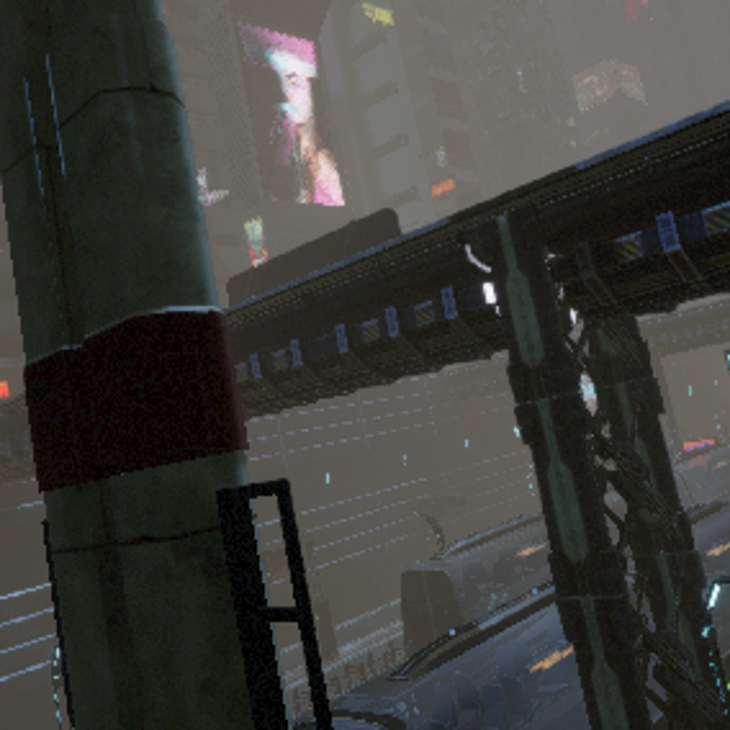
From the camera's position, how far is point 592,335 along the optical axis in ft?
48.4

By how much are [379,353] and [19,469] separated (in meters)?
17.0

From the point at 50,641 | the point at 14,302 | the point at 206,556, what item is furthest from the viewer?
the point at 14,302

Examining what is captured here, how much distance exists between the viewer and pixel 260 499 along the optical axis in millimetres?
41494

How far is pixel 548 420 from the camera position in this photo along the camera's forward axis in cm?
1274

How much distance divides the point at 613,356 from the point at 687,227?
13.6 ft

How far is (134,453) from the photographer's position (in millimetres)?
6256

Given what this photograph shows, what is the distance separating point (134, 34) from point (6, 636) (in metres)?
30.8

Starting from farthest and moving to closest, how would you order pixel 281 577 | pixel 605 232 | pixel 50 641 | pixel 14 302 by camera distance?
1. pixel 14 302
2. pixel 281 577
3. pixel 50 641
4. pixel 605 232

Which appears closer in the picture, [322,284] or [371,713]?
[371,713]

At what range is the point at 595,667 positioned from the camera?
40.6 feet

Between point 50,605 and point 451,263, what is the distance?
87.3 feet

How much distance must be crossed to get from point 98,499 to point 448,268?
26.1 feet

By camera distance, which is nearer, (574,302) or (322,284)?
(574,302)

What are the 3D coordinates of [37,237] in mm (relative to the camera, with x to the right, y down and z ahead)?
(-2789, -1125, 7213)

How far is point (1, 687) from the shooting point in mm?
31827

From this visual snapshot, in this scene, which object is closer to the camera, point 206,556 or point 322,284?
point 206,556

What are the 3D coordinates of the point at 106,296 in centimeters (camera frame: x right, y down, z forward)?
(-197, -55, 646)

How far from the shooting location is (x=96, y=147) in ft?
21.1

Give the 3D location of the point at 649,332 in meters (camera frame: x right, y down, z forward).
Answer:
(15.07, -1.82, 42.36)

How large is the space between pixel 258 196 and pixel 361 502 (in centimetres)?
2557

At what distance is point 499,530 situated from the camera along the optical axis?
90.0 ft

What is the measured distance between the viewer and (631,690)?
12011 millimetres
